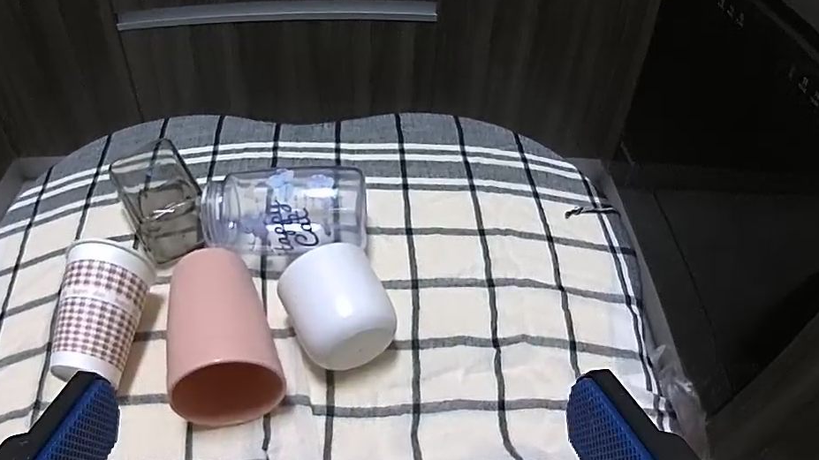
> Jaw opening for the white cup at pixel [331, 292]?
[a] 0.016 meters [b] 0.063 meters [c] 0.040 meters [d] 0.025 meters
[b] 0.063 meters
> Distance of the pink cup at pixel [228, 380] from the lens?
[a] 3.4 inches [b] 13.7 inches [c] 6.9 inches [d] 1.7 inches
[b] 13.7 inches
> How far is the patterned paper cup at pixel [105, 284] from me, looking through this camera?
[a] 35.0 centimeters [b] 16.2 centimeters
[a] 35.0 centimeters
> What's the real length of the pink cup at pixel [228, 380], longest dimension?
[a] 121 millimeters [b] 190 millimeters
[a] 121 millimeters
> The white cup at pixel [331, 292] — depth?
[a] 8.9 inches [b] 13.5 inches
[b] 13.5 inches
